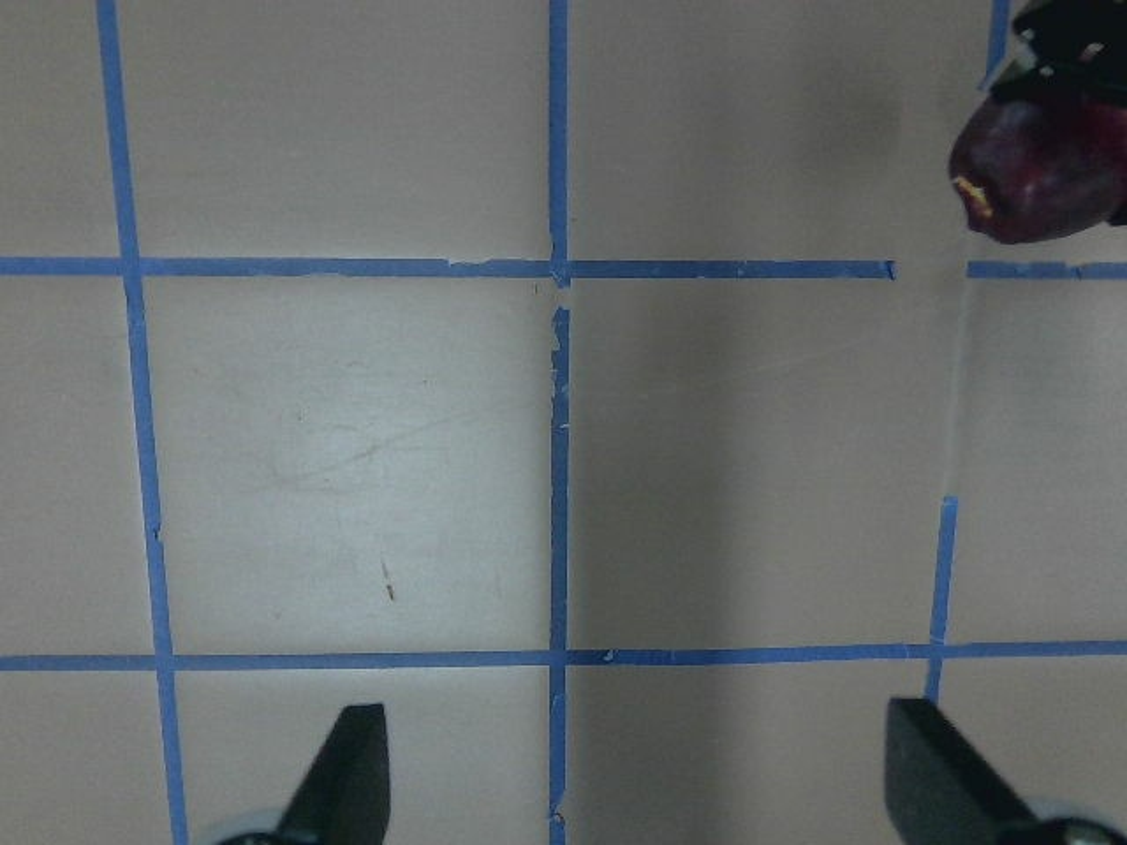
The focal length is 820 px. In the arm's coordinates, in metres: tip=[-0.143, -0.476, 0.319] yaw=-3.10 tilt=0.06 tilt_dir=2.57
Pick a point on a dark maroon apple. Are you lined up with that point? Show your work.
Dark maroon apple: pixel (1039, 162)
Where the gripper would land: (566, 443)
Error right in the image ~ 0.210 m
Error up in the image ~ 0.138 m
Image right, in the arm's axes = (cos(yaw), sin(yaw)) = (cos(-3.10), sin(-3.10)) = (-0.999, -0.042)
Image up, in the arm's axes = (-sin(yaw), cos(yaw)) = (0.042, -0.999)
Move = error right * image right + error up * image up = 0.210 * (-0.999, -0.042) + 0.138 * (0.042, -0.999) = (-0.204, -0.147) m
New position = tip + move = (-0.143, -0.476) + (-0.204, -0.147) = (-0.347, -0.623) m
Length of the move = sqrt((-0.204)**2 + (-0.147)**2) = 0.251 m
Lined up (within 0.02 m)? 0.251 >= 0.02, so no
